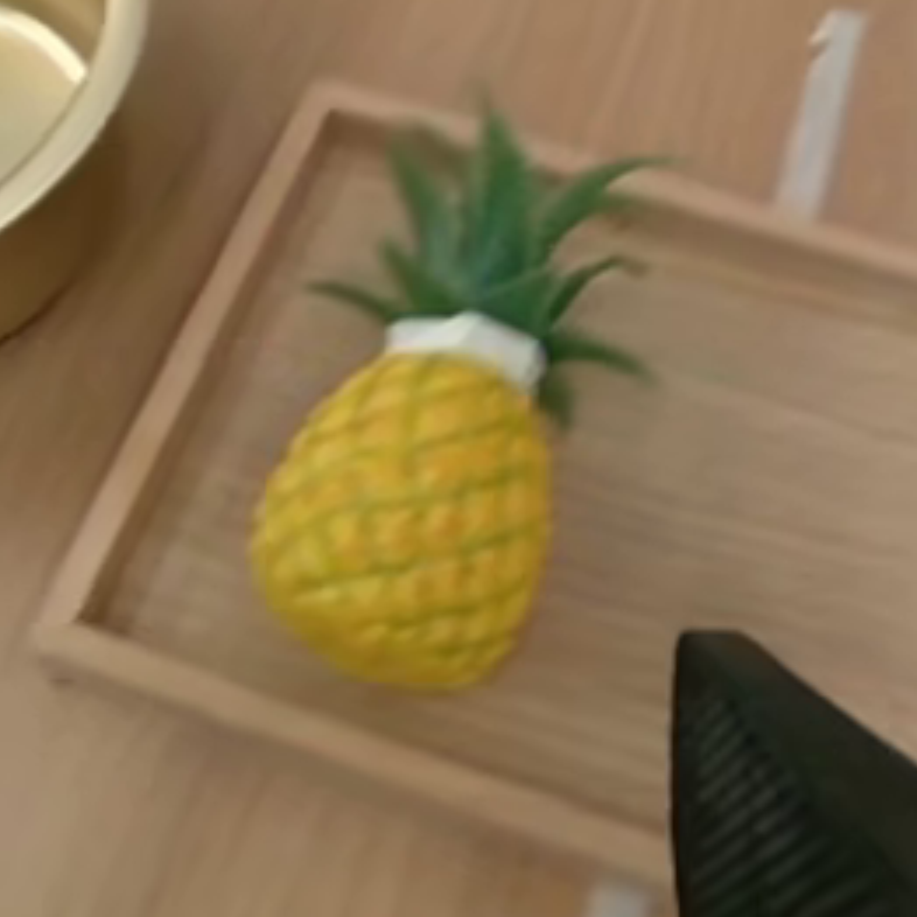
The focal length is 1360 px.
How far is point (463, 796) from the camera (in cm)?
27.1
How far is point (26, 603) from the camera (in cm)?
30.9
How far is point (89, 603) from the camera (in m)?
0.29
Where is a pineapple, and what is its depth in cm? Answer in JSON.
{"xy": [407, 505], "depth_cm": 25.3}
